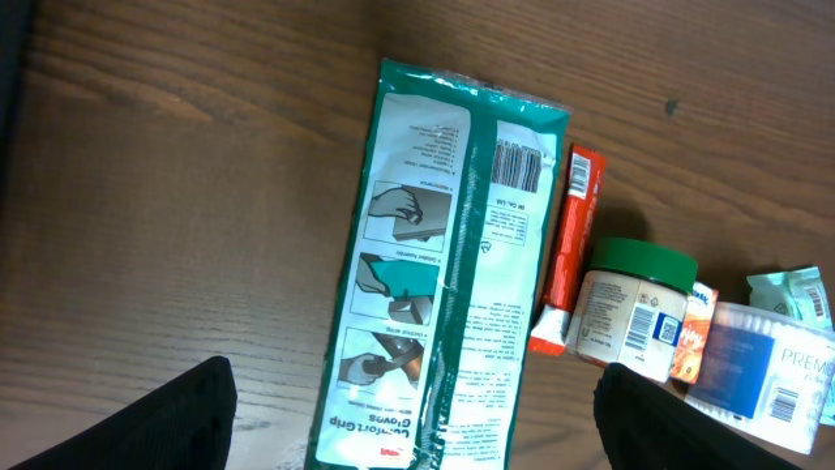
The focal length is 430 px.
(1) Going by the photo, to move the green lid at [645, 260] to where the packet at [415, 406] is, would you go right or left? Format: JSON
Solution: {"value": "left"}
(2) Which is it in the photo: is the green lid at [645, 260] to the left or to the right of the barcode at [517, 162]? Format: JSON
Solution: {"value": "right"}
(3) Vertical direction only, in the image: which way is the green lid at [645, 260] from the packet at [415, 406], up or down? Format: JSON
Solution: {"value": "up"}
